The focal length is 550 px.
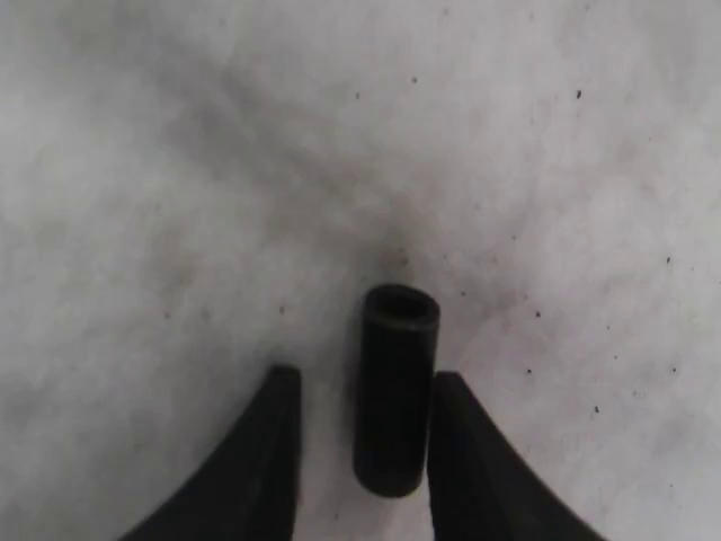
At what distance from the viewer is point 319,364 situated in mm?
124

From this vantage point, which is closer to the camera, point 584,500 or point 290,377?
point 290,377

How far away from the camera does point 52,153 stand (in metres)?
0.092

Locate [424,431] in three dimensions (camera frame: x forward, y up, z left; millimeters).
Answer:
(120, -40, -13)

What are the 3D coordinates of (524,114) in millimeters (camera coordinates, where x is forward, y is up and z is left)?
(129, 31, -38)

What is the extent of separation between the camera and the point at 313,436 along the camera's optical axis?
0.128 metres

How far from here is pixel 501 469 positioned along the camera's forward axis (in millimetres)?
86

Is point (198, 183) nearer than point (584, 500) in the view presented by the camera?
Yes

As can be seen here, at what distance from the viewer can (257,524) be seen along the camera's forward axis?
0.306ft

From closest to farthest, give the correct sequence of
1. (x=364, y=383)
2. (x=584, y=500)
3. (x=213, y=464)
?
(x=213, y=464) < (x=364, y=383) < (x=584, y=500)

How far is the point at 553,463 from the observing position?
0.166 meters

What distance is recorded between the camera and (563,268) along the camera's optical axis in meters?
0.147

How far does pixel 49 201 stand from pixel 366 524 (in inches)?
4.24

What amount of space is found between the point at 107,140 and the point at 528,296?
10.4 cm

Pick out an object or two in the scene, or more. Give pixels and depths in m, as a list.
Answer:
- black sleeve [394, 389]: 0.113 m

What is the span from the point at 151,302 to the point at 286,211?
3.1 cm

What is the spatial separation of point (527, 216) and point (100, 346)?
99 mm

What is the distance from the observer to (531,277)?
143 mm
